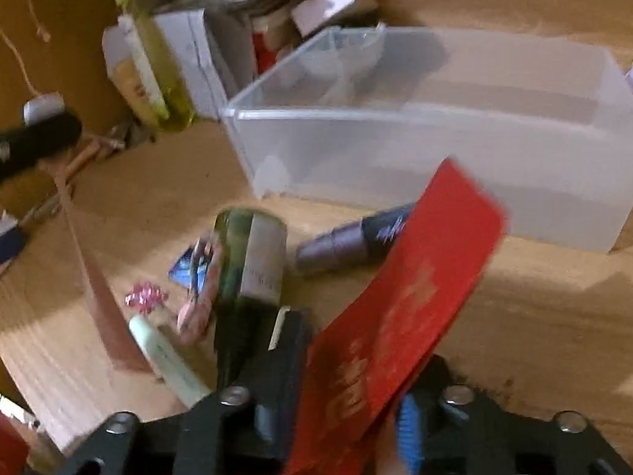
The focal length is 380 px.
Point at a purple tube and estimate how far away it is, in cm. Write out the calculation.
Location: (348, 242)
Opposite edges: (348, 222), (363, 266)
Span in pixels = √((363 − 348)² + (266 − 222)²) = 46 px
Real span ≈ 2.6 cm
Distance from the camera = focal length × real span / span in pixels = 380 × 2.6 / 46 = 21.5 cm
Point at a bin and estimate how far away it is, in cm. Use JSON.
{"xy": [446, 132], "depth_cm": 17.7}
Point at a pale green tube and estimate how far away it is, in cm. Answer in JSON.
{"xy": [165, 358], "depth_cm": 17.7}
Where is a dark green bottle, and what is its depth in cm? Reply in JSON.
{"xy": [250, 266], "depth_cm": 18.0}
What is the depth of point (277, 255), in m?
0.193
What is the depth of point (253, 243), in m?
0.186
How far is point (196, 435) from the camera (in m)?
0.062
